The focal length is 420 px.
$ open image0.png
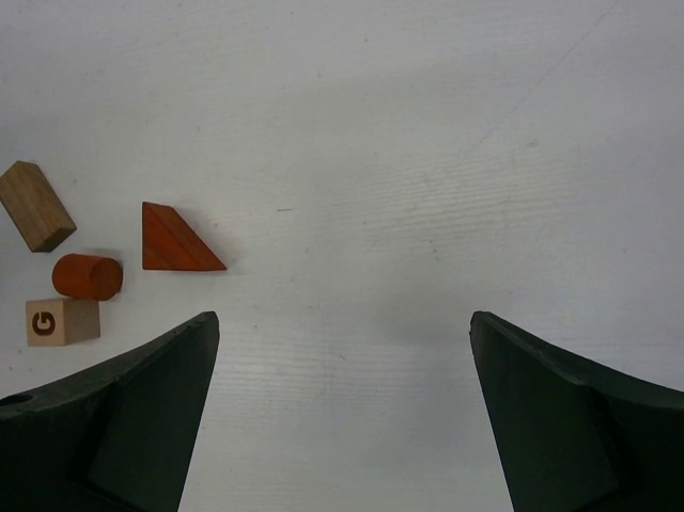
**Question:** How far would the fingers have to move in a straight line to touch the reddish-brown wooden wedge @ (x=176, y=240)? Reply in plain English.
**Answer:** My estimate: 0.143 m.

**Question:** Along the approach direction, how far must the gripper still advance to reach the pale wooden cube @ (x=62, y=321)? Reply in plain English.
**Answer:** Still 0.056 m.

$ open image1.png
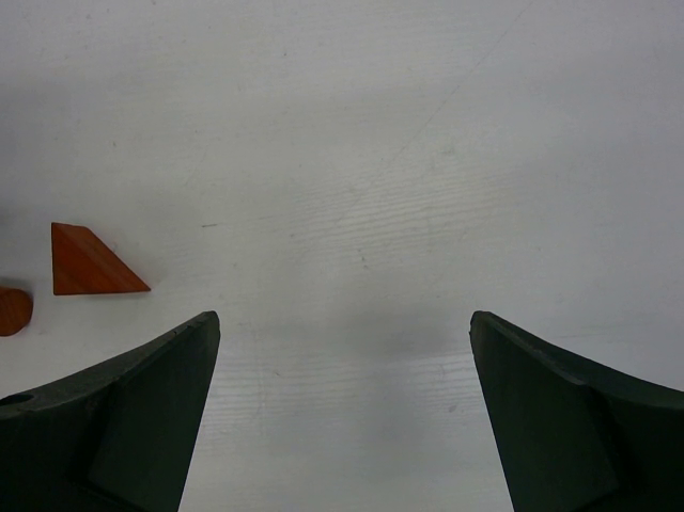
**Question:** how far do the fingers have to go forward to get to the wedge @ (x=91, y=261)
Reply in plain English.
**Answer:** Still 0.066 m.

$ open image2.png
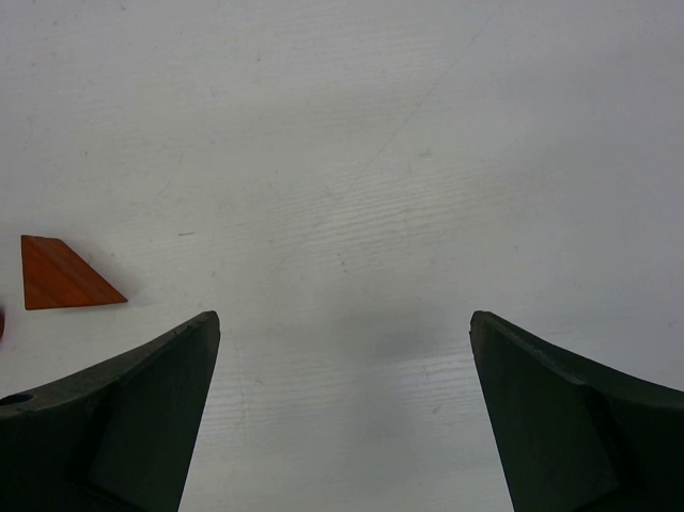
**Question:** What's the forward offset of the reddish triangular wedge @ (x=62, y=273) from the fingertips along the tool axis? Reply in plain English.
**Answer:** Around 0.058 m to go.

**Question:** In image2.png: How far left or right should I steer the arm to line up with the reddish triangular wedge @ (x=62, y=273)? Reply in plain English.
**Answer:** Roughly 0.156 m left.

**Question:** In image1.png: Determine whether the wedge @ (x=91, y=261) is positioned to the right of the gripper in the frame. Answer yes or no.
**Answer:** no

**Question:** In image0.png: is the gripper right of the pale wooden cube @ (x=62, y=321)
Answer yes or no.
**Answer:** yes

